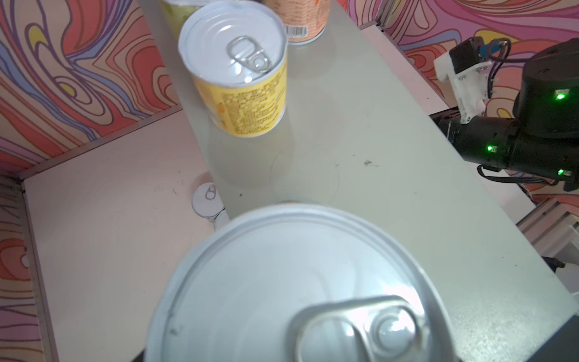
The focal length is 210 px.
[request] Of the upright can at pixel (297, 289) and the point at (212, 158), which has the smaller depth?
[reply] Going with the upright can at pixel (297, 289).
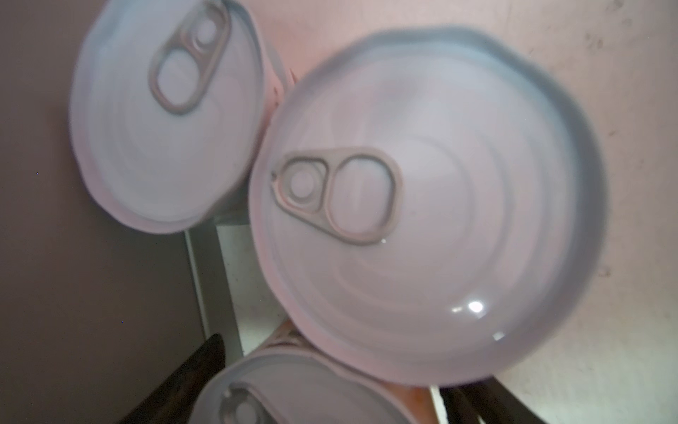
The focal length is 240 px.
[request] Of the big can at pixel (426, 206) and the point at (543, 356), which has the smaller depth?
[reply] Going with the big can at pixel (426, 206).
